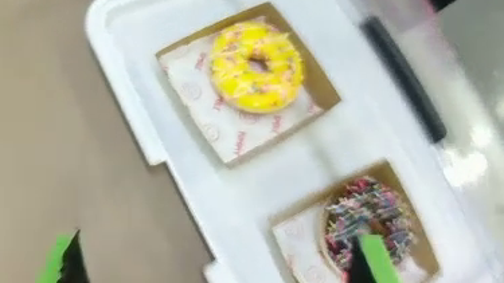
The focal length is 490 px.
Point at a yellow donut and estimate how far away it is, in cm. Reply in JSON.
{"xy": [256, 63], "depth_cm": 48.7}
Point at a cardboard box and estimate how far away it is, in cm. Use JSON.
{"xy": [214, 117], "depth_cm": 46.4}
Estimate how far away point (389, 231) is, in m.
0.420
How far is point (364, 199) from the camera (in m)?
0.427
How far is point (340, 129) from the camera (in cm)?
48.8
